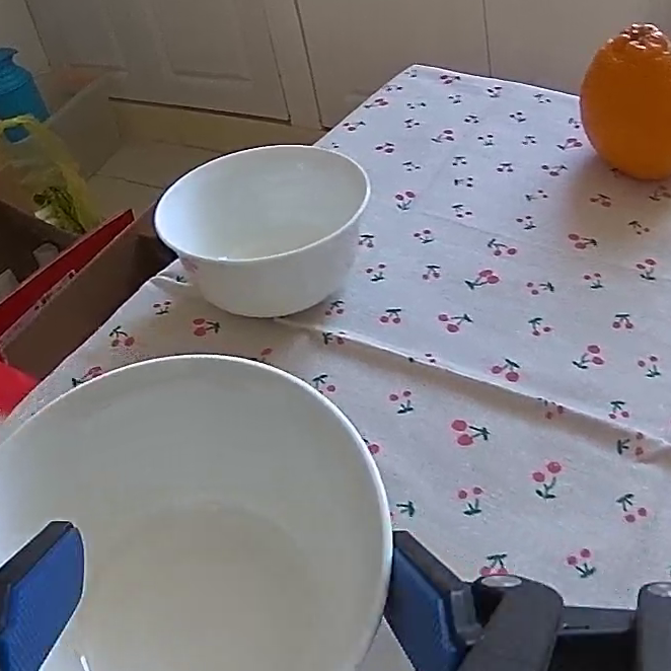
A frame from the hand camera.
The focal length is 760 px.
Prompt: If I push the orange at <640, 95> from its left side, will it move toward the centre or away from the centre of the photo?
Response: away from the centre

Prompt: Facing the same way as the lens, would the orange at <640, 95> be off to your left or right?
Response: right

